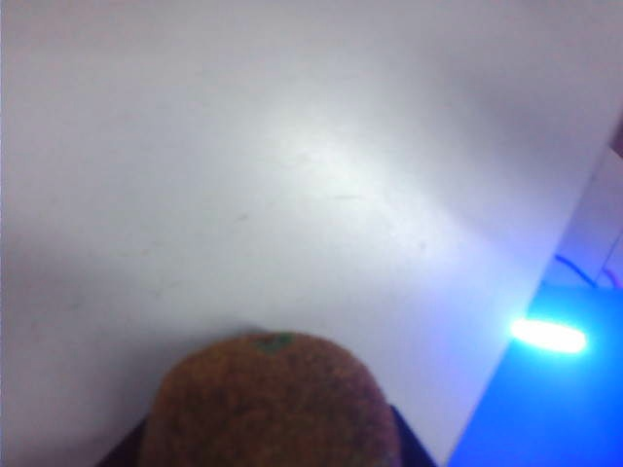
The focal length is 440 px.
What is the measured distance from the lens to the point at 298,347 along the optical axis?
8.6cm

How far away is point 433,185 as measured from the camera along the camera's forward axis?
0.396 ft

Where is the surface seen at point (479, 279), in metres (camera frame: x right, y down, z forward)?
(0.045, 0.013, 0.125)

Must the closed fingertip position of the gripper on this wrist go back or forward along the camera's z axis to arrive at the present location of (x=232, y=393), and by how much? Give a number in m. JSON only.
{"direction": "back", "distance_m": 0.019}

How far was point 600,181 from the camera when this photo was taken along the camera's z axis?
13.7cm

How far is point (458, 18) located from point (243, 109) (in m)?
0.065

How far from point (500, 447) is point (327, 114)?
0.350 ft

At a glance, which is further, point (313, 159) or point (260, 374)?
point (313, 159)

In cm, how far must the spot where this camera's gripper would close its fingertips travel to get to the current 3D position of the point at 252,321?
2.2

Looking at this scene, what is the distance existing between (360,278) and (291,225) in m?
0.023

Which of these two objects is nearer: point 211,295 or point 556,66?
point 211,295

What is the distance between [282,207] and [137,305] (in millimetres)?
40

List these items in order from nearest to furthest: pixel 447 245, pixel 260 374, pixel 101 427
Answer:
pixel 260 374 → pixel 101 427 → pixel 447 245

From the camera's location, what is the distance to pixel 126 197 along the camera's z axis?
0.099 metres

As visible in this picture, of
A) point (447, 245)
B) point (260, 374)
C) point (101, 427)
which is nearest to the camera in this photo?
point (260, 374)

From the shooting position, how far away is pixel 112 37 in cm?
9.7

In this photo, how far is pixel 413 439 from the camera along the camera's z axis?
84 mm

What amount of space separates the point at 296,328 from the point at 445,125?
0.068 meters

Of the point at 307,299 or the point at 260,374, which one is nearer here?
the point at 260,374

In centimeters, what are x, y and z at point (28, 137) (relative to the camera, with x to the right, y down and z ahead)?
(-6.1, -2.0, 9.3)

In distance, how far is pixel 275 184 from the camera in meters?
0.108

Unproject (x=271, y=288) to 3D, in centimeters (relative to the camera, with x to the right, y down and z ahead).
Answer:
(-1.2, 1.3, 10.8)

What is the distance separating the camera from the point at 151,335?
0.331 ft

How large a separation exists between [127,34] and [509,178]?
0.105m

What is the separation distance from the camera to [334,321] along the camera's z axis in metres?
0.113

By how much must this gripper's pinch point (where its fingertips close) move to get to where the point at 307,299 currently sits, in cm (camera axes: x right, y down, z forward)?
(0.6, -2.2, 1.6)

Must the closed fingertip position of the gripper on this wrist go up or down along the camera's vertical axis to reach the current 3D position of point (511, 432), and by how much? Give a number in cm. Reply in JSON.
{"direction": "down", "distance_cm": 2.0}
